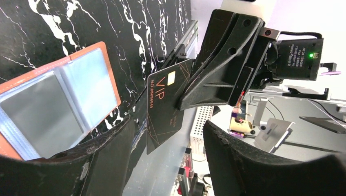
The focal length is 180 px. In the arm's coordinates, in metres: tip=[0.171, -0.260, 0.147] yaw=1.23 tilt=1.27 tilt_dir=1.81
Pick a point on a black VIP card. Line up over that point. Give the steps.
Black VIP card: at (165, 106)
Spot straight below the gripper: (156, 118)
Error right in the image ≈ 0.008 m
Error up in the image ≈ 0.009 m
Image right, in the arm's axes = (cos(yaw), sin(yaw)) = (cos(1.23), sin(1.23)) = (0.334, 0.942)
Image up, in the arm's axes = (-sin(yaw), cos(yaw)) = (-0.942, 0.334)
Move = error right · image right + error up · image up = 0.008 · (0.334, 0.942) + 0.009 · (-0.942, 0.334) = (-0.006, 0.011) m
New position = tip + move = (0.171, -0.260) + (-0.006, 0.011) = (0.165, -0.249) m
Distance to move = √((-0.006)² + 0.011²) = 0.013 m
Already lined up (within 0.02 m)? 0.013 < 0.02, so yes
